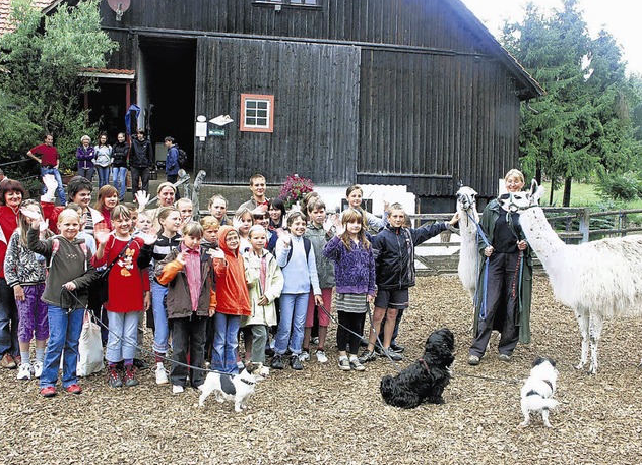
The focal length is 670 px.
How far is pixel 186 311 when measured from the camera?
19.6 ft

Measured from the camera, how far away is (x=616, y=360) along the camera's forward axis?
7.54 meters

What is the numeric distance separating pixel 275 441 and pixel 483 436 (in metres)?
1.60

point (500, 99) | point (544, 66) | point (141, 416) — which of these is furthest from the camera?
point (544, 66)

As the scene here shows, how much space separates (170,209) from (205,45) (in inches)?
474

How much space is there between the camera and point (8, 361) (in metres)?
6.77

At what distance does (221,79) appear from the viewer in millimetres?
17571

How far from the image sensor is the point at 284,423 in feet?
17.7

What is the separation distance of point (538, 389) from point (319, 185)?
13402mm

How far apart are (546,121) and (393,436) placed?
25.0 metres

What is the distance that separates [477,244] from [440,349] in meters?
2.33

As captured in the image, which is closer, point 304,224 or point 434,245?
point 304,224

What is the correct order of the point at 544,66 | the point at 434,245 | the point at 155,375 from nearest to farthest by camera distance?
1. the point at 155,375
2. the point at 434,245
3. the point at 544,66

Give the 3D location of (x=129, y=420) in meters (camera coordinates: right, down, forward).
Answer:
(-1.53, 1.50, 5.38)

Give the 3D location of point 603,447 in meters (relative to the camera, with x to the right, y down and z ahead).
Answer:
(2.13, 1.61, 5.06)

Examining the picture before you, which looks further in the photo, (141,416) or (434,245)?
(434,245)

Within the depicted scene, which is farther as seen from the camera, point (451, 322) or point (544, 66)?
point (544, 66)

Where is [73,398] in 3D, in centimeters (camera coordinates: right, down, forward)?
(-216, 145, 587)

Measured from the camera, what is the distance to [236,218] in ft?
22.7

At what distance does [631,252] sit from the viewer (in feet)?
23.1

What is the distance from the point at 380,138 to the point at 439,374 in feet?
43.9

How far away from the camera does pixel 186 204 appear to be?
22.6 ft

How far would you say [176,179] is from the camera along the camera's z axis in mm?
17197
